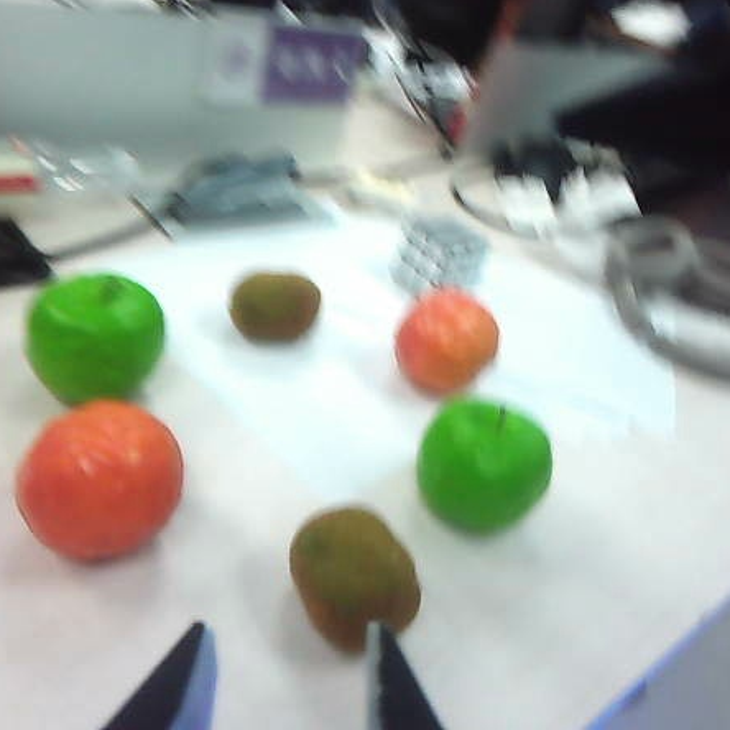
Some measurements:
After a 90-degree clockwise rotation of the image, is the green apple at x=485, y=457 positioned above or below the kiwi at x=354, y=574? below
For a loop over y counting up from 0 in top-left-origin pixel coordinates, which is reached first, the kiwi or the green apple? the green apple
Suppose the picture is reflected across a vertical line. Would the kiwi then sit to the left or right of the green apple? right
